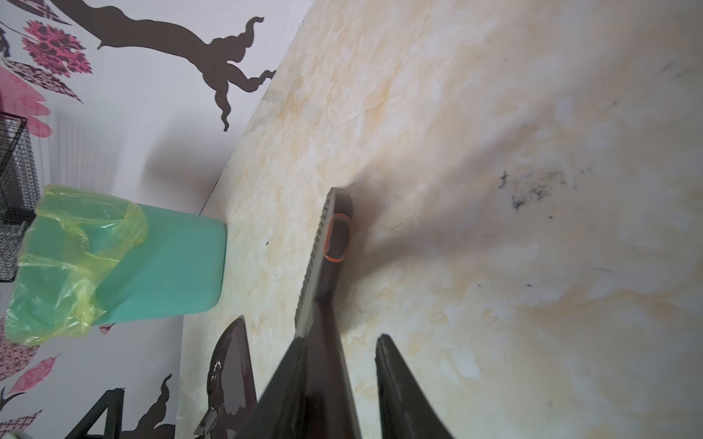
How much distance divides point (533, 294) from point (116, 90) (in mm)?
698

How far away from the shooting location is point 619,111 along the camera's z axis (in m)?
0.11

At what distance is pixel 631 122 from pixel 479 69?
8.5 cm

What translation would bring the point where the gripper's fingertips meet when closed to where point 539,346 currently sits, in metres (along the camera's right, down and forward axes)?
(0.099, 0.013, 0.027)

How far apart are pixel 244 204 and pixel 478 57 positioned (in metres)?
0.43

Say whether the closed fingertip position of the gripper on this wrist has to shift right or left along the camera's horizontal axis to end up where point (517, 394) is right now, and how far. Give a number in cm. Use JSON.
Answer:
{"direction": "right", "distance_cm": 9.1}

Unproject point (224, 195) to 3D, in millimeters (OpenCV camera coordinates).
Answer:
(-281, -29, 595)

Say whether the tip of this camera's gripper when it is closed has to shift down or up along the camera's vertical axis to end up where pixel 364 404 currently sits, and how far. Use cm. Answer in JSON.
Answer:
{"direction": "down", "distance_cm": 9.4}

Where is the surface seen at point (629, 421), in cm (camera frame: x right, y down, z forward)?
(11.5, 7.9, 9.8)

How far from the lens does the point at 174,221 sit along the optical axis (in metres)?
0.47

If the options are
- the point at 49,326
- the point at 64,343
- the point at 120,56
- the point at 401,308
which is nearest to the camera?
the point at 401,308

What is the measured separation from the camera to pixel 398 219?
19.8cm

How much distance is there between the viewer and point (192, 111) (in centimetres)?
54.9

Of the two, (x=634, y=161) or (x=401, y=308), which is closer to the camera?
(x=634, y=161)

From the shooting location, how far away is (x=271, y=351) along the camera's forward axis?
314 mm

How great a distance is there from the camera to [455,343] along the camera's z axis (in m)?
0.15

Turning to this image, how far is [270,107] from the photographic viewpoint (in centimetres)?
45.3

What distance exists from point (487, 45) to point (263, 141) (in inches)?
14.77

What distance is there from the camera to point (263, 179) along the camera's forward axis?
1.389 ft

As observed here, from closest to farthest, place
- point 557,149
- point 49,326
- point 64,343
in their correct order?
point 557,149
point 49,326
point 64,343

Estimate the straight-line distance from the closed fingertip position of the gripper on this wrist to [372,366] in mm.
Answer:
122

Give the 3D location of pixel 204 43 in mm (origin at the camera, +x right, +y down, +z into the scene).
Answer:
(-254, -286, 457)

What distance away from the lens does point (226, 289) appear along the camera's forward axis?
0.48m

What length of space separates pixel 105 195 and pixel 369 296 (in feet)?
1.56

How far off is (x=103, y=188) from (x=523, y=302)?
2.982 ft

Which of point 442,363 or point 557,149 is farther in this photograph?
point 442,363

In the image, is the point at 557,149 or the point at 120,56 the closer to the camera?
the point at 557,149
